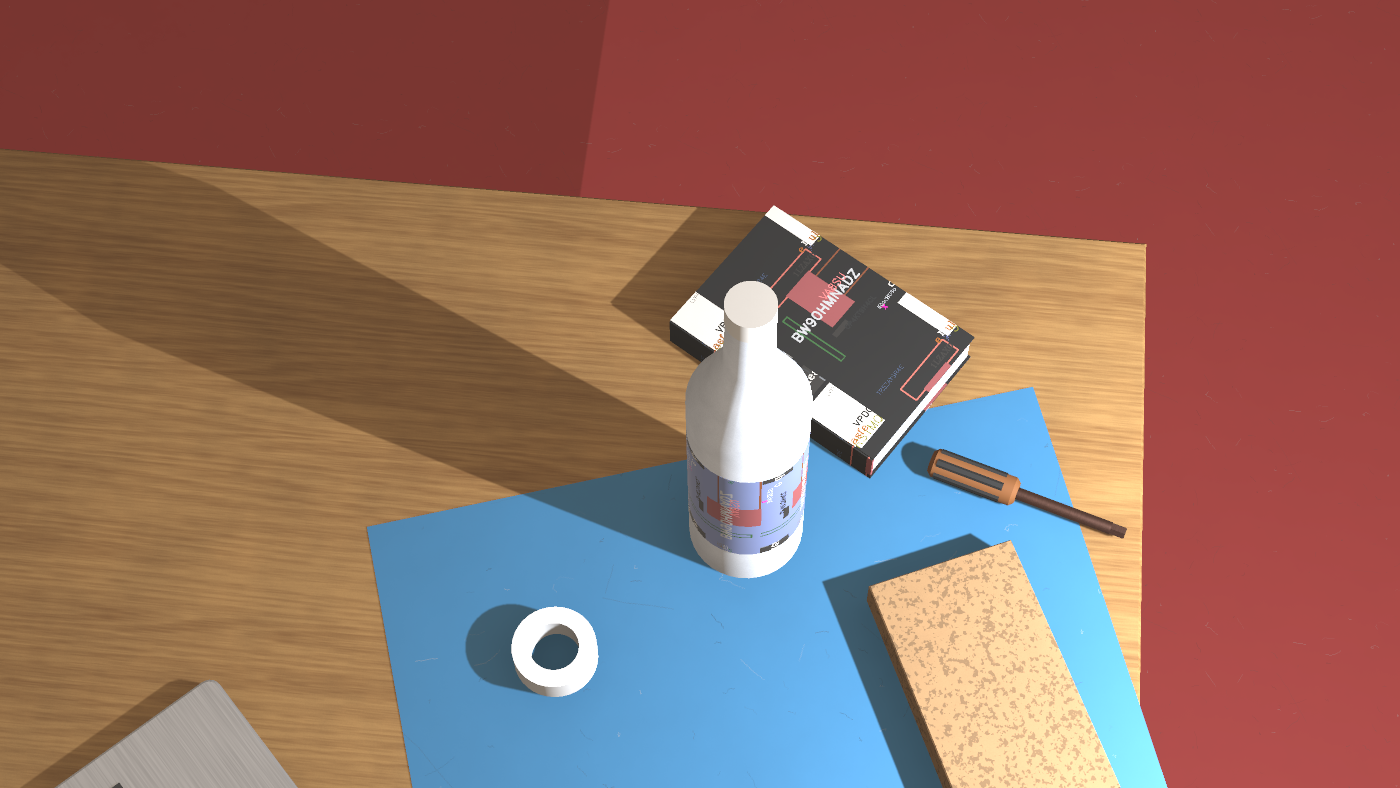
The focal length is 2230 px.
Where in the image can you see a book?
(835, 336)

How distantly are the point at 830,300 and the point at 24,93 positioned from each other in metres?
1.472

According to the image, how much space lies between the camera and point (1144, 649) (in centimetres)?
233.6

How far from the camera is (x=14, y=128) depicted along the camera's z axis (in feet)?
8.689

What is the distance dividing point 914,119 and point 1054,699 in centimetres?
133.6

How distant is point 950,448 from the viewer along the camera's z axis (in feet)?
4.995

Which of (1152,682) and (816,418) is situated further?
(1152,682)

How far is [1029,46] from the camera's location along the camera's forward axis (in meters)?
2.690

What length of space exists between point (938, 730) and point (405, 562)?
14.55 inches

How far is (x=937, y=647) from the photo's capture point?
1.429 meters

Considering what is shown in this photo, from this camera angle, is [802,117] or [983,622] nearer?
[983,622]

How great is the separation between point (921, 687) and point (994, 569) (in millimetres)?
96

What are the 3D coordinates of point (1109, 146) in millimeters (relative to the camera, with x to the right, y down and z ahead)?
(481, -291, 2623)

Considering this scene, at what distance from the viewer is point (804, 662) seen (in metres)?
1.453

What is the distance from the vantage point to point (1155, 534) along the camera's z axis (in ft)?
7.861

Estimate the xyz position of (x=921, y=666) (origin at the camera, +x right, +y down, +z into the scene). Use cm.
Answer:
(14.1, 17.4, 142.3)

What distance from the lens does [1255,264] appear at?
8.360 ft

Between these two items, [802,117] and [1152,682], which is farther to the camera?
[802,117]
